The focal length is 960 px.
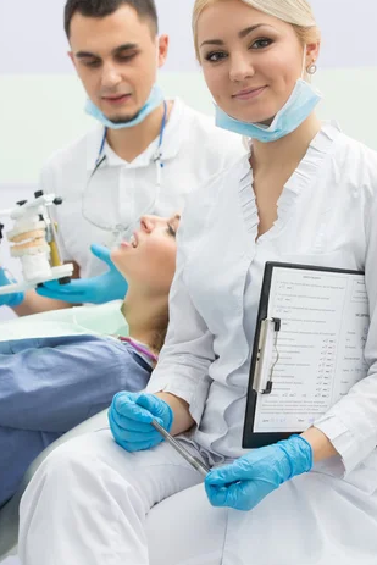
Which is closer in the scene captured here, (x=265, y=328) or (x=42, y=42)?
(x=265, y=328)

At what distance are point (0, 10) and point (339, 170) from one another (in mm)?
1902

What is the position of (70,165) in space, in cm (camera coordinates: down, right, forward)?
(-32, -32, 262)

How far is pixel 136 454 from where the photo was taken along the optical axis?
151 centimetres

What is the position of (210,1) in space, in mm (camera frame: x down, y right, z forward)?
(-449, 35, 1541)

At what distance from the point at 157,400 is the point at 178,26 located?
1.83m

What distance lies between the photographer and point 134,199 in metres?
2.46

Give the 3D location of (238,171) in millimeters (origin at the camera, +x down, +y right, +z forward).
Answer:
(-196, 88, 1698)

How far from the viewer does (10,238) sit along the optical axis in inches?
83.9

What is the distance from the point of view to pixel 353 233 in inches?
57.3

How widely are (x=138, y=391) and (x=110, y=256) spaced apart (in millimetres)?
411

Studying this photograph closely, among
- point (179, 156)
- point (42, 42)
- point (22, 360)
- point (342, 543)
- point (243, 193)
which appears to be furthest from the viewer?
point (42, 42)

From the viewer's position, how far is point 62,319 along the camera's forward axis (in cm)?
214

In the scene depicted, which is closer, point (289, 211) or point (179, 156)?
point (289, 211)

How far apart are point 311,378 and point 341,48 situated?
5.83ft

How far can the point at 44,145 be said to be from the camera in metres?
3.13

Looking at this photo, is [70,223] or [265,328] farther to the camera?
[70,223]

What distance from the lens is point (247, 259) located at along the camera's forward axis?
1553 mm

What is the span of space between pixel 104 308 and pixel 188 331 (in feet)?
1.69

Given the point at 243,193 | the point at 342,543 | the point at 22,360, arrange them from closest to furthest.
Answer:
1. the point at 342,543
2. the point at 243,193
3. the point at 22,360

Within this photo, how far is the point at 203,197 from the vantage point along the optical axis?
1.75 meters

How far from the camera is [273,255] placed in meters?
1.53

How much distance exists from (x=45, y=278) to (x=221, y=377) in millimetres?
667
